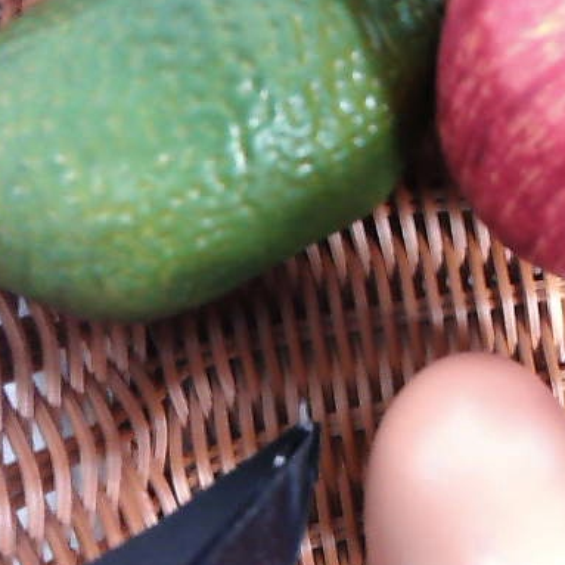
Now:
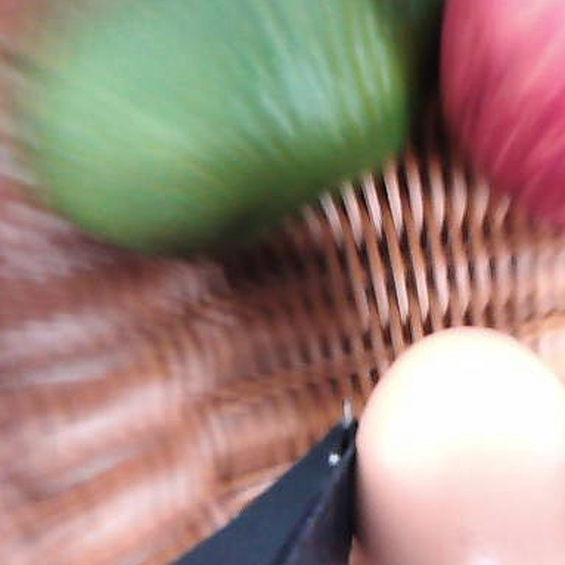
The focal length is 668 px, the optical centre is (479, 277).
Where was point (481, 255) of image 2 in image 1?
[484, 298]
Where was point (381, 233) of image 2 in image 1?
[369, 272]
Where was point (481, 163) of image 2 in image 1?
[484, 210]
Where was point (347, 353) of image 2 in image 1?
[329, 408]
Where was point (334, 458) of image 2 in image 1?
on the gripper
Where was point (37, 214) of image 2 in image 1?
out of view
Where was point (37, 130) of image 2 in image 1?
out of view
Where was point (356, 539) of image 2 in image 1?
on the gripper
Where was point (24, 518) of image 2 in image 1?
out of view
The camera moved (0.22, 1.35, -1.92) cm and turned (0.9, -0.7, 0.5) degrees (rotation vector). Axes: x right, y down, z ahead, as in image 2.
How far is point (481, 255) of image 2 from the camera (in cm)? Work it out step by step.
Match in image 1: (484, 298)
Lens distortion: small
Without the rotation = (484, 298) rotated by (-0.9, 0.7, -0.5) degrees = (492, 308)
Disparity in y = 308 - 255 = 53 px
Pixels from centre = 308 - 277 = 31 px
Depth = (focal length * move down - pixels from centre * move ahead) / disparity = (668 * 1.35 - 31 * (-1.92)) / 53 = (901.8 - (-59.52)) / 53 = 961.32 / 53 = 18.1 cm
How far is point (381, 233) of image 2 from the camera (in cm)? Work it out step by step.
Match in image 1: (369, 272)
Lens distortion: small
Without the rotation = (369, 272) rotated by (-0.9, 0.7, -0.5) degrees = (377, 283)
Disparity in y = 283 - 233 = 50 px
Pixels from centre = 283 - 277 = 6 px
Depth = (focal length * move down - pixels from centre * move ahead) / disparity = (668 * 1.35 - 6 * (-1.92)) / 50 = (901.8 - (-11.52)) / 50 = 913.32 / 50 = 18.3 cm
